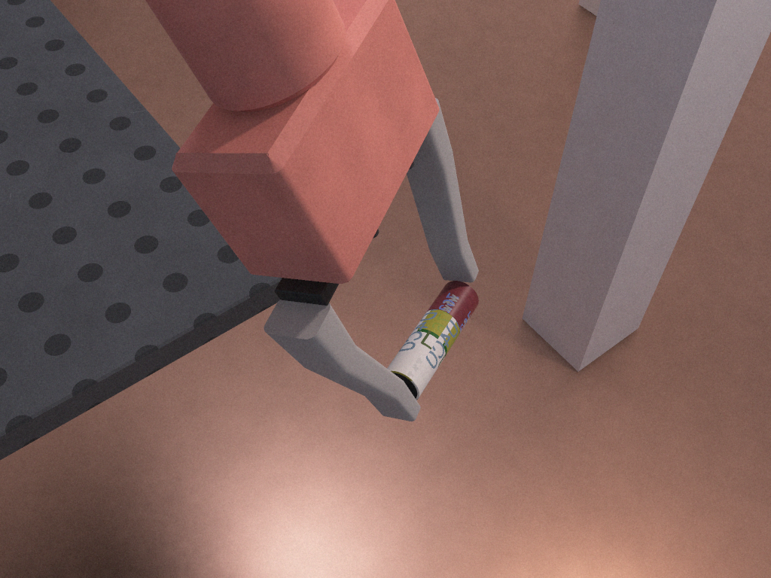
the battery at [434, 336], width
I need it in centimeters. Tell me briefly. Something like 1.7cm.
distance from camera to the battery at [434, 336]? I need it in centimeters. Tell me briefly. 36.1cm from the camera.
